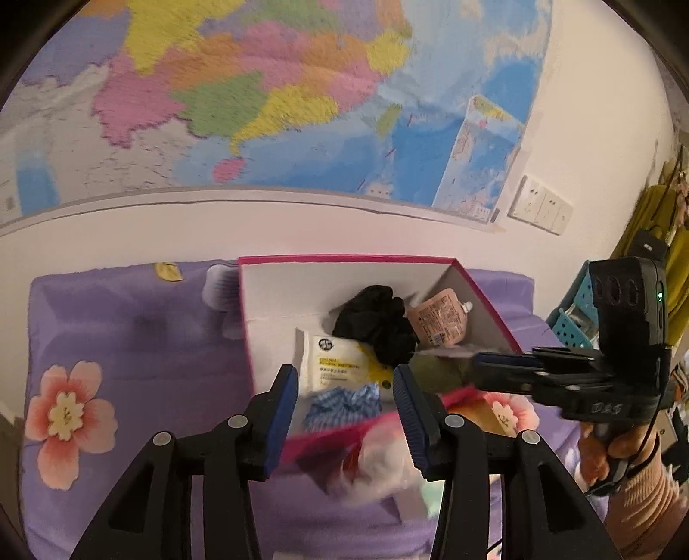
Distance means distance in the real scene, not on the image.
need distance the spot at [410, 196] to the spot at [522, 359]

25.5 cm

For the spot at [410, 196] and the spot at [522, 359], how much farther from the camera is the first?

16.8 cm

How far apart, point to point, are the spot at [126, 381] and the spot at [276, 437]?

25.9 cm

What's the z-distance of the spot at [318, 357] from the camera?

28.2 cm

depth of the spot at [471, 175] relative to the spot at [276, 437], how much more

25.2 cm

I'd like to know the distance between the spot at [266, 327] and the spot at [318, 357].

7.5 cm

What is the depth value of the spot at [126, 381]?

20.9 cm

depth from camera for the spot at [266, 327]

30.6 cm

